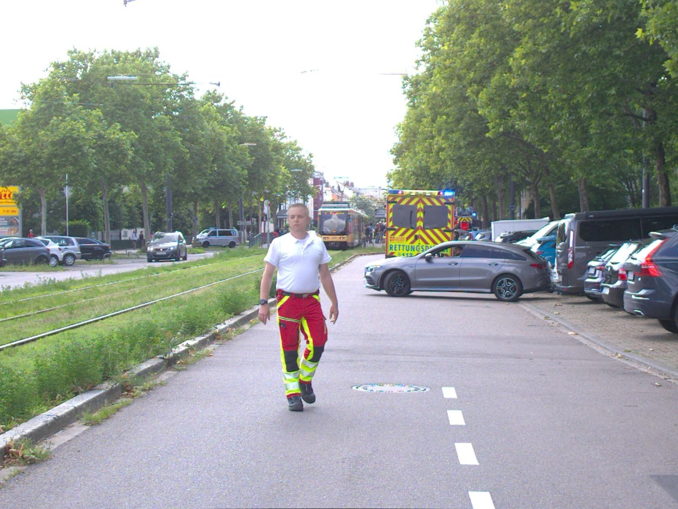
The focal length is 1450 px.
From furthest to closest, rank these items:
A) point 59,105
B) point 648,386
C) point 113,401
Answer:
1. point 59,105
2. point 648,386
3. point 113,401

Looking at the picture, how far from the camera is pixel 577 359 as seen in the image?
18.3m

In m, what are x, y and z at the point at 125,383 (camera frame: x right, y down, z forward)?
(-1.90, 1.14, 12.89)

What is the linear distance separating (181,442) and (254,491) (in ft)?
6.51

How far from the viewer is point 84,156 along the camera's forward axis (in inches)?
2896

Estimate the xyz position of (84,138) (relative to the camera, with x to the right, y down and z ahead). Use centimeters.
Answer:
(-1287, -579, 7310)

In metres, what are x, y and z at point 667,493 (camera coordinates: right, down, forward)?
(1.97, 1.43, 8.75)

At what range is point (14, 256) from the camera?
58258mm

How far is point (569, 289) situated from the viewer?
1309 inches

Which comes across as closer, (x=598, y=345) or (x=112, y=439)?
(x=112, y=439)

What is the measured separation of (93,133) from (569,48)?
1717 inches

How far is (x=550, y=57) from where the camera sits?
33567mm

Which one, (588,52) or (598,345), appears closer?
(598,345)

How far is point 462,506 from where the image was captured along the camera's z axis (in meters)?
8.20

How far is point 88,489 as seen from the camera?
27.9 feet

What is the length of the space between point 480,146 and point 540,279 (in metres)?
40.4

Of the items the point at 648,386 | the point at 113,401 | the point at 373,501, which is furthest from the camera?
the point at 648,386

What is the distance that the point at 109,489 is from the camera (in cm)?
859

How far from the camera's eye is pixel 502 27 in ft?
123

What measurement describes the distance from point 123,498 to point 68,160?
66.4m

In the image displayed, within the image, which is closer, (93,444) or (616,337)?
(93,444)

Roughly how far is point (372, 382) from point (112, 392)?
317 centimetres

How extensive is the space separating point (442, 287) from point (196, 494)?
89.1ft
